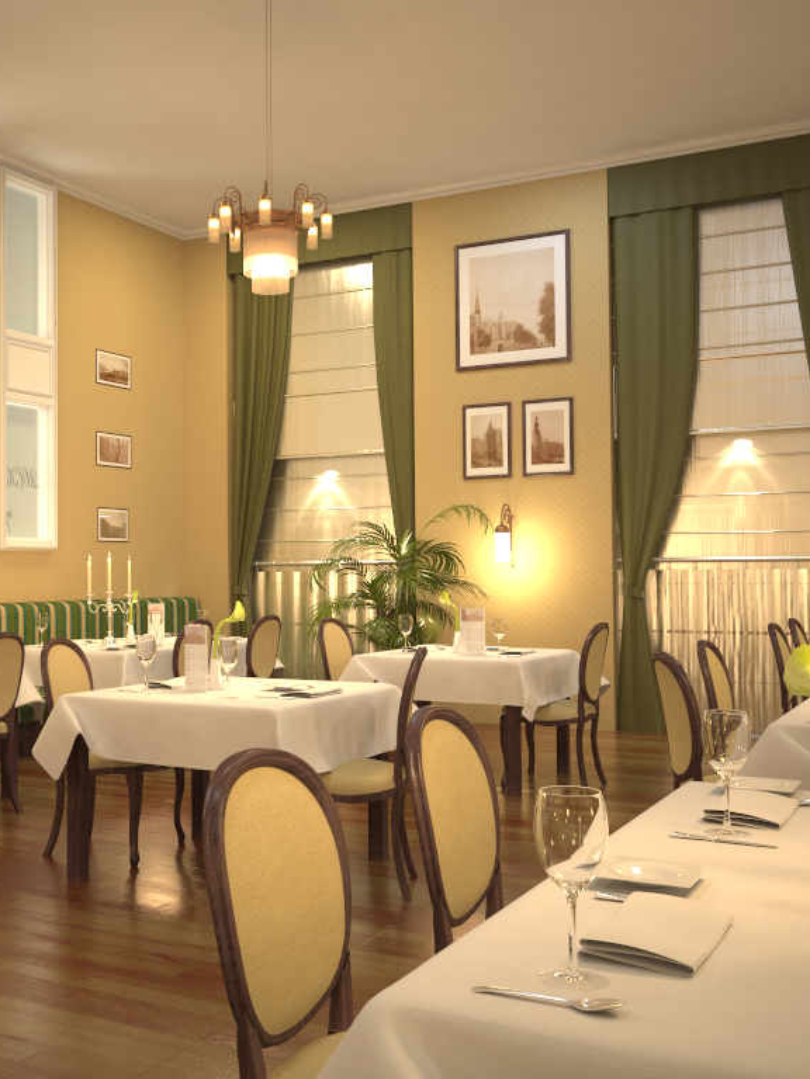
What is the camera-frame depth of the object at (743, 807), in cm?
251.1
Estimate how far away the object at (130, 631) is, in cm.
888.4
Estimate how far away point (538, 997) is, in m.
1.425
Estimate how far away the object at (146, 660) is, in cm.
525.9
